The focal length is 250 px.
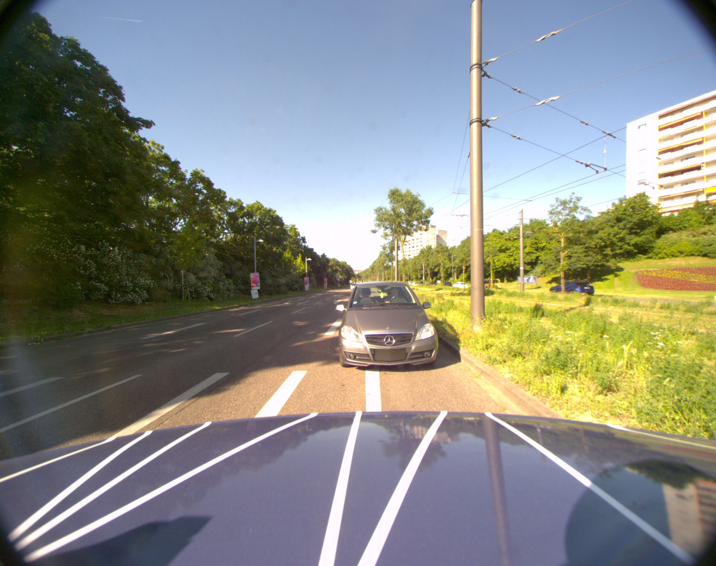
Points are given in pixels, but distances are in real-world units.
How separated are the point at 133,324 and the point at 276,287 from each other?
23.7 metres

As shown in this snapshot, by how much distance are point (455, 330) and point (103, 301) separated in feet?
60.6

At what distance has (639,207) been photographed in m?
34.2

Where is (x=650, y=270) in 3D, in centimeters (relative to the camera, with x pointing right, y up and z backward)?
(3754, 196, -3240)

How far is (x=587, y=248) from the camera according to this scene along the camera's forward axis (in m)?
33.6

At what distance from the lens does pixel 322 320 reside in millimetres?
11654

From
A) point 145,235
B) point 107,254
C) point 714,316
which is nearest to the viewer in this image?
point 714,316

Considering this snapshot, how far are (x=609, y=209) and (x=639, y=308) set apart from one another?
36049mm

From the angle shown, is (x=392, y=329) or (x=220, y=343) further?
(x=220, y=343)

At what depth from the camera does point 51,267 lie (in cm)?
1212

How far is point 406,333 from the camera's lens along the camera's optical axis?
170 inches

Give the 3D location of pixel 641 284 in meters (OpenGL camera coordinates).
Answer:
(33.09, 0.14, -29.52)

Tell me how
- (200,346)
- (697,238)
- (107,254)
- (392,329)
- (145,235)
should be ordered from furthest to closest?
(697,238) > (145,235) > (107,254) > (200,346) > (392,329)

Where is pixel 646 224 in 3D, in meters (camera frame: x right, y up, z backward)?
(39.24, 8.35, -34.35)

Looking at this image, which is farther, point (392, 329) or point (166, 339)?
point (166, 339)

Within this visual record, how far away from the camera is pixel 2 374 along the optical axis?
17.8 ft

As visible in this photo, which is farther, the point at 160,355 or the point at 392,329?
the point at 160,355

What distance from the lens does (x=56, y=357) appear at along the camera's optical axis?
6694 millimetres

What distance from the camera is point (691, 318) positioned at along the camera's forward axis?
8.65 metres

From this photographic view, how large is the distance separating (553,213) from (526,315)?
1450 centimetres

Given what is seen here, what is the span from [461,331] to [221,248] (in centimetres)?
2802

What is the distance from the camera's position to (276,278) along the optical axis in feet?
140

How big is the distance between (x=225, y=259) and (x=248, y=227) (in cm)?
438
